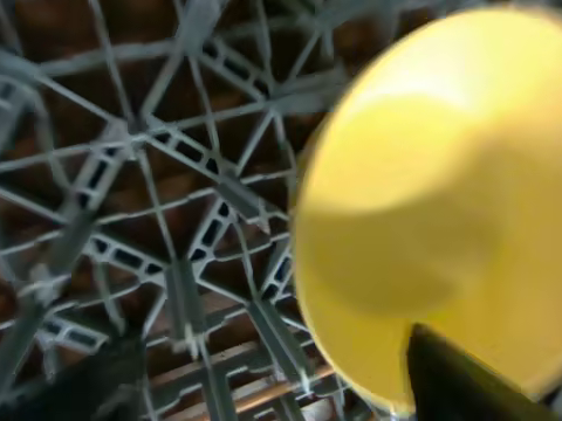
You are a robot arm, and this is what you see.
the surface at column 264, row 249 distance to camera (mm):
222
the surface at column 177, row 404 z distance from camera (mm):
225
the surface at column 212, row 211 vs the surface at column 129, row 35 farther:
surface at column 212, row 211
